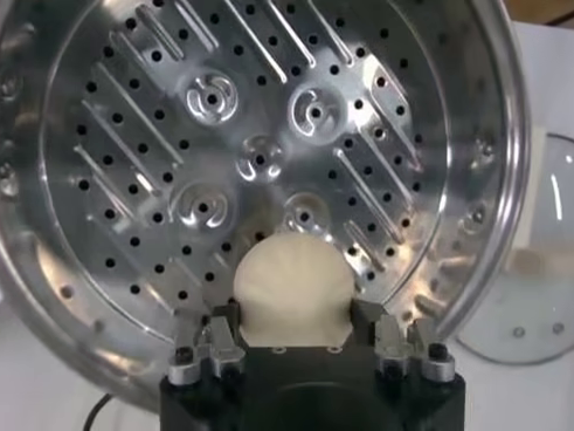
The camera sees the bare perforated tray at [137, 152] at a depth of 252mm.
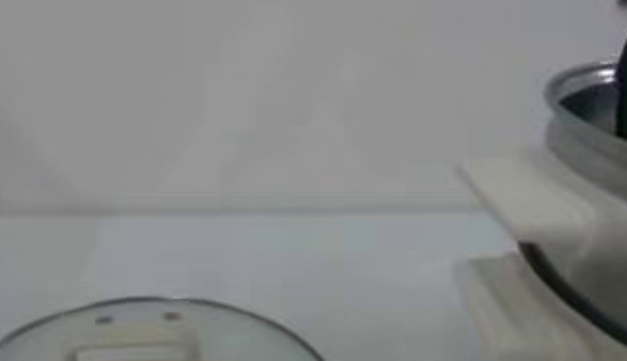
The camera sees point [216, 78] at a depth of 651mm.
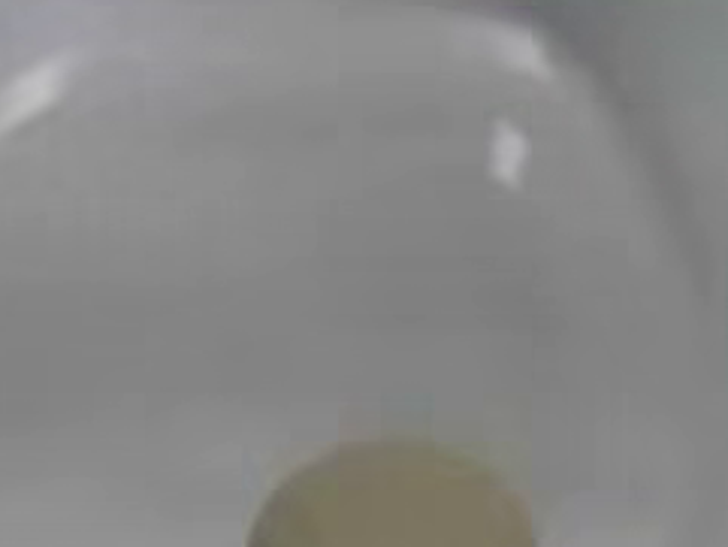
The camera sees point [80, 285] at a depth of 327mm.
